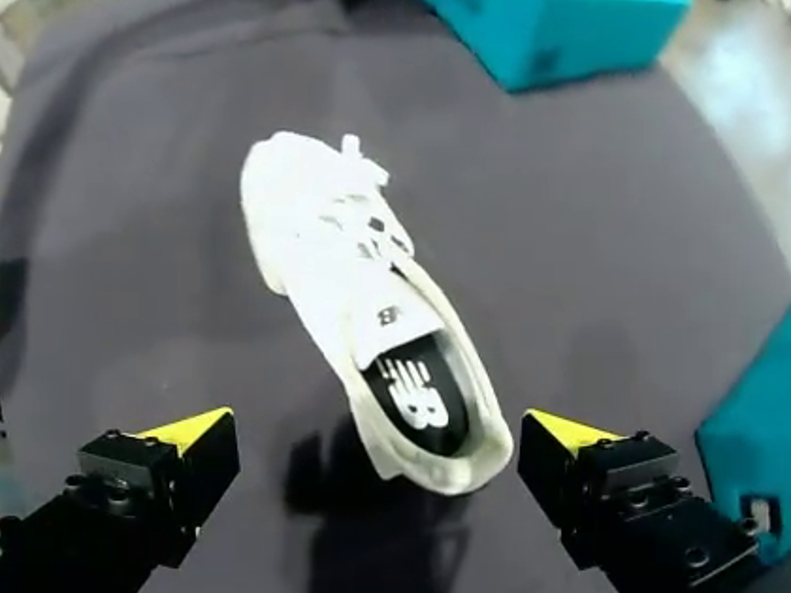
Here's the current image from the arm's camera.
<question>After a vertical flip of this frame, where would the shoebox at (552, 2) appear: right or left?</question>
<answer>Right</answer>
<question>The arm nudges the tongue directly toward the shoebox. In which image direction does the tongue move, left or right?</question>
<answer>Right</answer>
